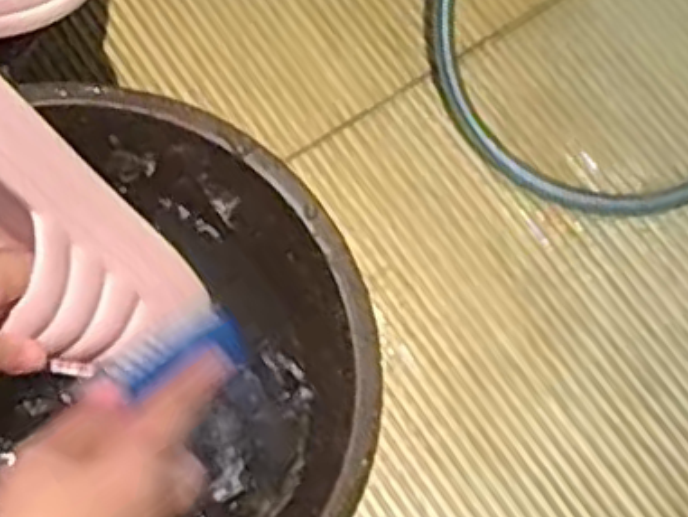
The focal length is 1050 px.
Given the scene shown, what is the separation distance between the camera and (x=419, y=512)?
0.688 meters

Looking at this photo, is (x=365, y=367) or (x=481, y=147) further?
(x=481, y=147)

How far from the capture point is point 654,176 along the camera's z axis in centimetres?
76.9

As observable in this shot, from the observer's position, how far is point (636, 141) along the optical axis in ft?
2.545

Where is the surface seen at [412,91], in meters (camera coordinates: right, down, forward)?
(0.045, -0.117, 0.752)

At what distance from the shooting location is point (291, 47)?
2.436ft

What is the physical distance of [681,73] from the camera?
79.7 cm

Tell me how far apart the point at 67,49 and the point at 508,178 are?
0.313 meters

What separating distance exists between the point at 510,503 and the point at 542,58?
0.302 metres

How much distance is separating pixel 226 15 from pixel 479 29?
6.94 inches

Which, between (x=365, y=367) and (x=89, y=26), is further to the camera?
(x=89, y=26)

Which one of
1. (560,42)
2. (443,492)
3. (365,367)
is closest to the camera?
(365,367)

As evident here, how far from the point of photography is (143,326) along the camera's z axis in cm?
50.4

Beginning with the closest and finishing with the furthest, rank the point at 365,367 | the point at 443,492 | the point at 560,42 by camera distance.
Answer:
the point at 365,367 < the point at 443,492 < the point at 560,42

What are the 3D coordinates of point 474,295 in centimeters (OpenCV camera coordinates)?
(8.0, 2.3, 73.2)

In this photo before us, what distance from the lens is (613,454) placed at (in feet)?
2.354

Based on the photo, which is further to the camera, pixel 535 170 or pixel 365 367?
pixel 535 170

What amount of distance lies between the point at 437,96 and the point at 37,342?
39.0 centimetres

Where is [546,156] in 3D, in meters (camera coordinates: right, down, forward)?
(0.131, -0.071, 0.760)

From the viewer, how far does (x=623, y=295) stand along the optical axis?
2.464 feet

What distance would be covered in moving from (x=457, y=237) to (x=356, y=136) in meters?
0.095

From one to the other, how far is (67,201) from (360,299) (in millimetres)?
150

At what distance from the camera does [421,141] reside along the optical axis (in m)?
0.748
